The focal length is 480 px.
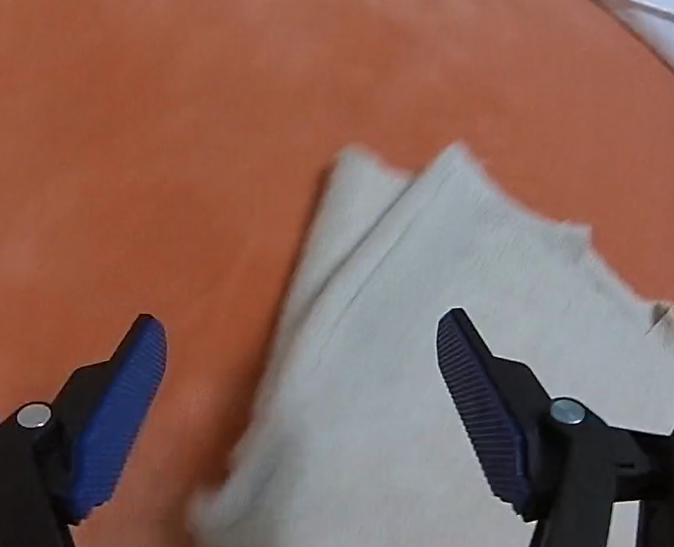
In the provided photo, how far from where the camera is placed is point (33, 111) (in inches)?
8.25

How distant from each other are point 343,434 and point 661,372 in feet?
1.09

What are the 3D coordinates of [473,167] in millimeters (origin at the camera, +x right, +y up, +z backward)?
(102, 76, -340)

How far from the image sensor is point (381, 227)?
0.28 meters

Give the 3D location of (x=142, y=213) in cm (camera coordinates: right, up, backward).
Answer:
(-9.6, 2.8, -22.4)

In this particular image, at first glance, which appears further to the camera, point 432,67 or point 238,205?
point 432,67

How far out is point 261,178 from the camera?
26.5cm

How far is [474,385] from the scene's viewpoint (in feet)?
0.32

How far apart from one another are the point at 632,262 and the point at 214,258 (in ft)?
1.34

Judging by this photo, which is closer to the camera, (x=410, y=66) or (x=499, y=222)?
(x=499, y=222)

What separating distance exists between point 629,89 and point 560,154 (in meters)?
0.37

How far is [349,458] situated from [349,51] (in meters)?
0.29

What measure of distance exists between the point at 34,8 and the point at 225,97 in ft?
0.48

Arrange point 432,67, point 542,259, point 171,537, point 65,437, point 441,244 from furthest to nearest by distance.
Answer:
1. point 432,67
2. point 542,259
3. point 441,244
4. point 171,537
5. point 65,437

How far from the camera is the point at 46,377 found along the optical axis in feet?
0.57

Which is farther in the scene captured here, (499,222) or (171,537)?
(499,222)

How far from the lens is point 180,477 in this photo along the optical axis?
18.9 centimetres

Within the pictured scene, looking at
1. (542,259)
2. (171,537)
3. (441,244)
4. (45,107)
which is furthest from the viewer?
(542,259)

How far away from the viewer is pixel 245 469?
194 millimetres

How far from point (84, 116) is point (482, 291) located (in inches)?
10.17

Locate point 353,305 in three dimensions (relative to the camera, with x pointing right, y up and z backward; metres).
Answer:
(0.008, -0.017, -0.249)

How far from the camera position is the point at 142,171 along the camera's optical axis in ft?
0.76

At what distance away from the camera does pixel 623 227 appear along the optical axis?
17.34 inches
